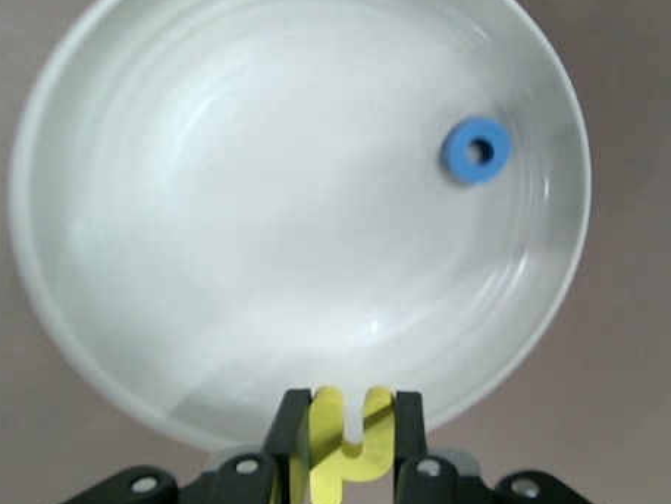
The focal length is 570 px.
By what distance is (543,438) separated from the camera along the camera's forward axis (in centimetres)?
28.6

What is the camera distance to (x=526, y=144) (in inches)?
8.35

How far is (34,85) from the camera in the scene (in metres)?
0.198

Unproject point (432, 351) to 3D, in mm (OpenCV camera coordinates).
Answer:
(42, 43, 247)

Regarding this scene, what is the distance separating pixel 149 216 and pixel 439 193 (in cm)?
11.0

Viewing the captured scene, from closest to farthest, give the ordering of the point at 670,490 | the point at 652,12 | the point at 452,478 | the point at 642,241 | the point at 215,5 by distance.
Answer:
the point at 452,478, the point at 215,5, the point at 652,12, the point at 642,241, the point at 670,490

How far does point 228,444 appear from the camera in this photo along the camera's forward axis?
0.233 meters

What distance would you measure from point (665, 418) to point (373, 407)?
22.1cm

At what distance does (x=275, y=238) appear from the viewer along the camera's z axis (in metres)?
0.225

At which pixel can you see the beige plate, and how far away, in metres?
(213, 159), 0.210 metres

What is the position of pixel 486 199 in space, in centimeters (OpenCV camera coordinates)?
(6.1, -2.1, 22.5)

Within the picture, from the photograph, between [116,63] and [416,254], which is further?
[416,254]

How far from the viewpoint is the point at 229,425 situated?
236 mm

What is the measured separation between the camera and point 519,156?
215mm

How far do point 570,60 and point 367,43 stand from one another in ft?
0.268

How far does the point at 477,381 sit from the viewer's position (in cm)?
24.2

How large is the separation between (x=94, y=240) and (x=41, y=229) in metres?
0.018

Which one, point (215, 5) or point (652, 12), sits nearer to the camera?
point (215, 5)
